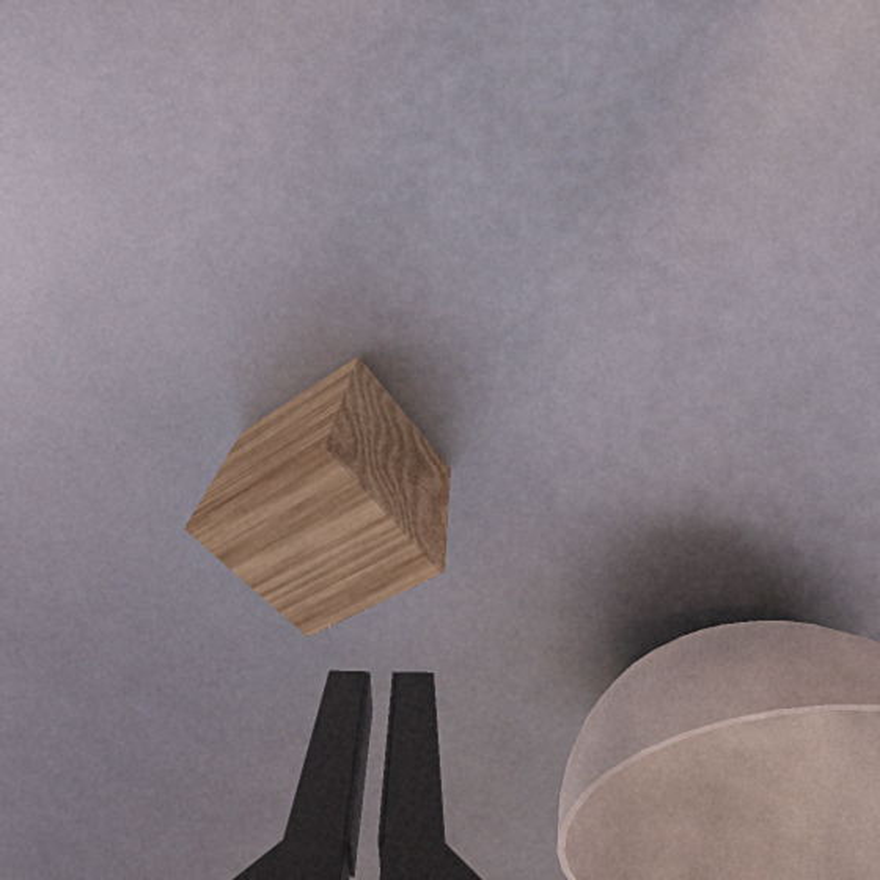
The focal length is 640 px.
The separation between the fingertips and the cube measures 3.1 inches.
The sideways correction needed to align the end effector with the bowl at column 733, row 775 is 6.1 inches right.
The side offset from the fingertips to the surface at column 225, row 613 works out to 3.5 inches left.
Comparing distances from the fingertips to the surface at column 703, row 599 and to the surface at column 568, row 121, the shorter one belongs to the surface at column 568, row 121.
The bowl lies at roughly 12.6 inches from the camera.
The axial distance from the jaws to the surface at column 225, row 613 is 5.2 inches.
